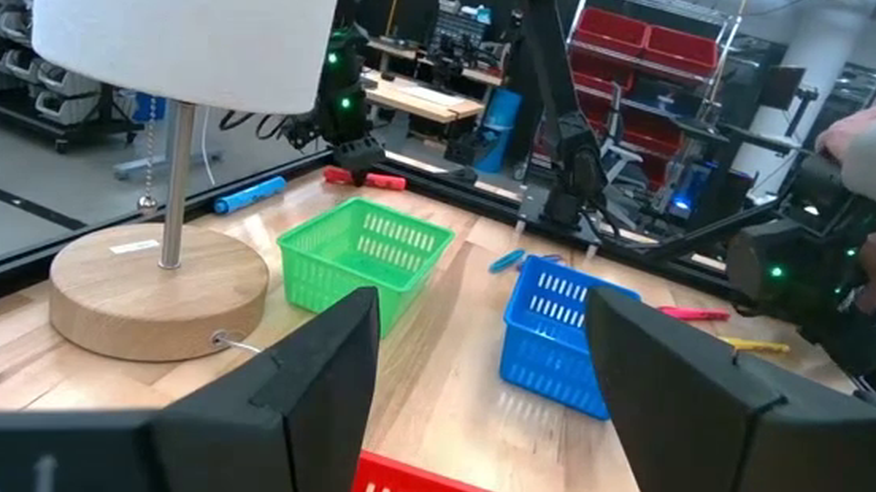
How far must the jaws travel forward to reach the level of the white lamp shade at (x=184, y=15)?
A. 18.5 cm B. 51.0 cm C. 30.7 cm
A. 18.5 cm
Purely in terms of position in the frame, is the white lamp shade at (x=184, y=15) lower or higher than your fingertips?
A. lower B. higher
B. higher
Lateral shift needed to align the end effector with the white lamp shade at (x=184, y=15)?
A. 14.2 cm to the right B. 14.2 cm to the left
B. 14.2 cm to the left
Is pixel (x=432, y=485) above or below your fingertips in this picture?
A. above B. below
B. below
